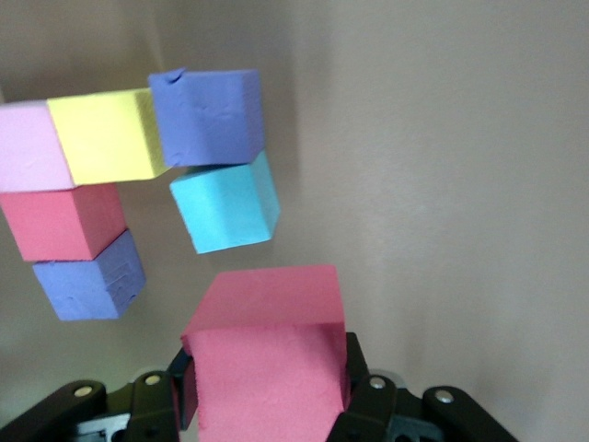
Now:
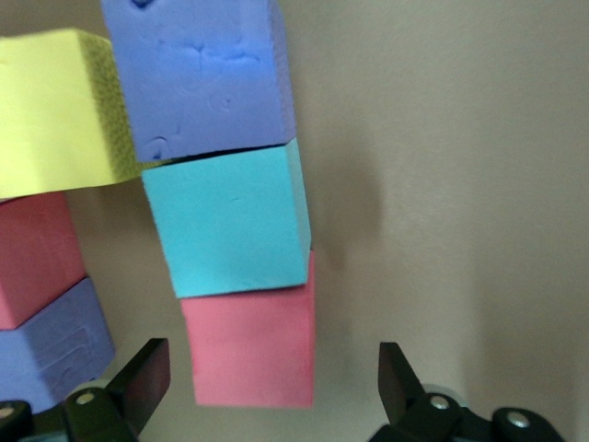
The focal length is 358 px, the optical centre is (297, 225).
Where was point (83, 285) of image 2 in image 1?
[125, 235]
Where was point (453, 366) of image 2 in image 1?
[370, 299]
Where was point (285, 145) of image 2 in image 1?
[251, 163]
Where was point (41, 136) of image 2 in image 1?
[111, 150]
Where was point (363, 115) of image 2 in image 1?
[311, 133]
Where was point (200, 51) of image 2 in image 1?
[204, 109]
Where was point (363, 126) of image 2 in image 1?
[311, 140]
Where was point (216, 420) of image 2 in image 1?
hidden
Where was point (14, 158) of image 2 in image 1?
[94, 161]
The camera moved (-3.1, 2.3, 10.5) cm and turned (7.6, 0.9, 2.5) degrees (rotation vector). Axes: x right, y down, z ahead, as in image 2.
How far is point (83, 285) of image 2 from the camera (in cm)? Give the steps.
Match in image 1: (125, 235)
Lens distortion: small
With the camera's turn undone = (125, 235) rotated by (-7.6, -0.9, -2.5) degrees = (117, 291)
Disparity in x = 117 - 83 = 34 px
Pixels from centre = 117 - 297 = -180 px
Depth = (focal length · move right - pixels from centre · move ahead) / disparity = (358 · (-3.1) - (-180) · 10.5) / 34 = (-1109.8 - (-1890)) / 34 = 780.2 / 34 = 22.9 cm
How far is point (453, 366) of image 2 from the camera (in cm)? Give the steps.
Match in image 1: (370, 299)
Lens distortion: small
With the camera's turn undone = (370, 299) rotated by (-7.6, -0.9, -2.5) degrees = (371, 347)
Disparity in x = 371 - 453 = -82 px
Pixels from centre = 371 - 297 = 74 px
Depth = (focal length · move right - pixels from centre · move ahead) / disparity = (358 · (-3.1) - 74 · 10.5) / (-82) = (-1109.8 - 777) / (-82) = -1886.8 / (-82) = 23.0 cm
